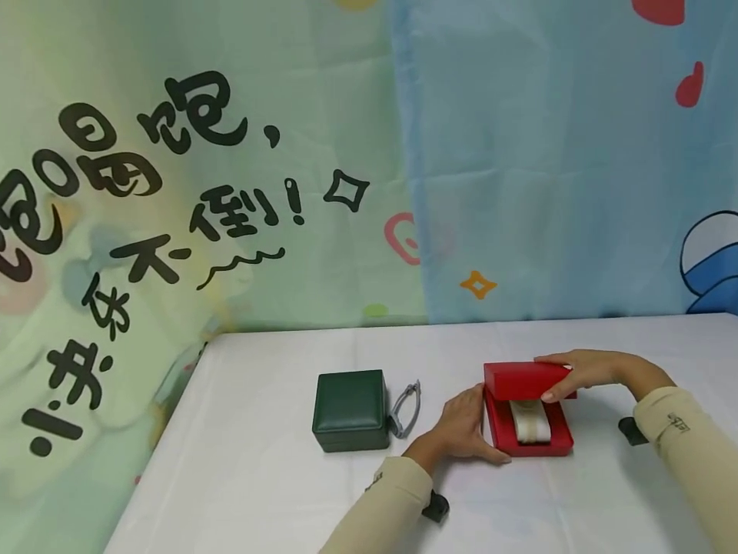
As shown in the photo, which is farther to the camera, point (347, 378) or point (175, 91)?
point (347, 378)

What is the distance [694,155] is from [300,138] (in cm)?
50.4

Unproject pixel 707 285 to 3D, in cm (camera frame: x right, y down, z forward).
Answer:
(59.5, 1.5, 66.9)

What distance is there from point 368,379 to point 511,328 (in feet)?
1.02

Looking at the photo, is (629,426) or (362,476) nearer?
(629,426)

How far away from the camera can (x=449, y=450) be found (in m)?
0.51

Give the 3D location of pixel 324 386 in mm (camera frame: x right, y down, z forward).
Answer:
(-69, 186, 607)

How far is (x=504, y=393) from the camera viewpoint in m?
0.51

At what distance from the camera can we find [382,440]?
22.08 inches

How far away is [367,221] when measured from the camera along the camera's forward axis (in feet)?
2.05

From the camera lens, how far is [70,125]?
1.582 ft

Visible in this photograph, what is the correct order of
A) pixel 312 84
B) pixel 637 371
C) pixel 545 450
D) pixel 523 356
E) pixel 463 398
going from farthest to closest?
1. pixel 523 356
2. pixel 463 398
3. pixel 545 450
4. pixel 312 84
5. pixel 637 371

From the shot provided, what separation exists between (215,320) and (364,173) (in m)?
0.45

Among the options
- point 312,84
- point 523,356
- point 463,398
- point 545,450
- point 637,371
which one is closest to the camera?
point 637,371

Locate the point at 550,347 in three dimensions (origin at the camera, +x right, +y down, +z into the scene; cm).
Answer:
(32.1, 13.7, 68.3)

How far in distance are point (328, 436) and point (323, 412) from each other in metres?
0.04

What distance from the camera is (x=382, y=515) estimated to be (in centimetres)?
41.2

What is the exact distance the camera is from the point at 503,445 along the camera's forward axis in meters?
0.54

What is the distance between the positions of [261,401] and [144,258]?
0.32 meters

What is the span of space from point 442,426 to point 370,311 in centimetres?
29.7

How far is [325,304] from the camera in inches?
30.14

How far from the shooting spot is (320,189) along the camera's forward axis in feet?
1.90

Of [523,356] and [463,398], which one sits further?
[523,356]
